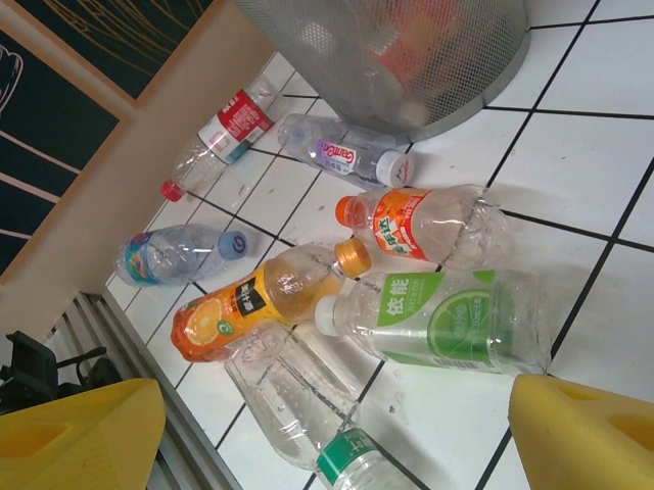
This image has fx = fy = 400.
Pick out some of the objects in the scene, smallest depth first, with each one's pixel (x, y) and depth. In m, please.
- clear bottle green label: [433, 326]; 0.243 m
- clear bottle green label: [351, 444]; 0.250 m
- clear bottle orange label: [392, 232]; 0.302 m
- gray mesh trash bin: [408, 69]; 0.335 m
- orange juice bottle: [287, 288]; 0.339 m
- clear bottle orange label: [204, 329]; 0.366 m
- clear bottle blue cap: [233, 245]; 0.436 m

